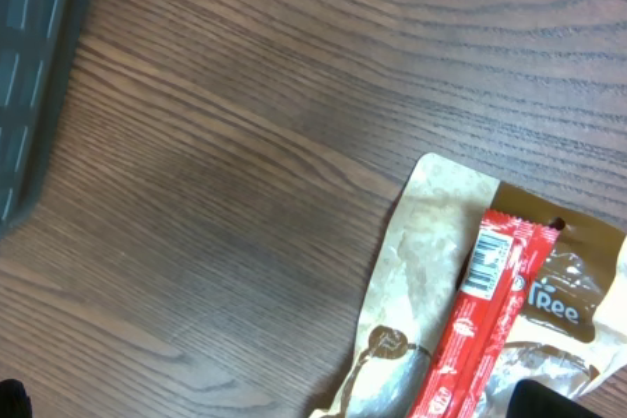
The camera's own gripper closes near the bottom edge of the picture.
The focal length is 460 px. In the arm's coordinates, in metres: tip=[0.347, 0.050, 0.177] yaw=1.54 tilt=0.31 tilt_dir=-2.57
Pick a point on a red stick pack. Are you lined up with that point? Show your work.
Red stick pack: pixel (514, 243)
Where the gripper would land: (314, 242)
Gap right in the image ≈ 0.098 m
Gap up in the image ≈ 0.012 m
Image right, in the arm's axes = (cos(yaw), sin(yaw)) = (cos(1.54), sin(1.54)) = (0.031, 1.000)
Image up, in the arm's axes = (-sin(yaw), cos(yaw)) = (-1.000, 0.031)
Move = gap right × image right + gap up × image up = 0.098 × (0.031, 1.000) + 0.012 × (-1.000, 0.031) = (-0.009, 0.098) m
Goal = tip + move = (0.347, 0.050) + (-0.009, 0.098) = (0.338, 0.148) m
Distance to move = √((-0.009)² + 0.098²) = 0.098 m
Lined up (within 0.02 m)? 0.098 ≥ 0.02, so no
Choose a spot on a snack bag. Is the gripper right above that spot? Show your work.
Snack bag: pixel (598, 319)
Where the gripper would land: (314, 242)
Gap right in the image ≈ 0.147 m
Gap up in the image ≈ -0.028 m
Image right, in the arm's axes = (cos(yaw), sin(yaw)) = (cos(1.54), sin(1.54)) = (0.031, 1.000)
Image up, in the arm's axes = (-sin(yaw), cos(yaw)) = (-1.000, 0.031)
Move = gap right × image right + gap up × image up = 0.147 × (0.031, 1.000) + (-0.028) × (-1.000, 0.031) = (0.033, 0.146) m
Goal = tip + move = (0.347, 0.050) + (0.033, 0.146) = (0.380, 0.196) m
Distance to move = √(0.033² + 0.146²) = 0.150 m
Lined up (within 0.02 m)? 0.150 ≥ 0.02, so no
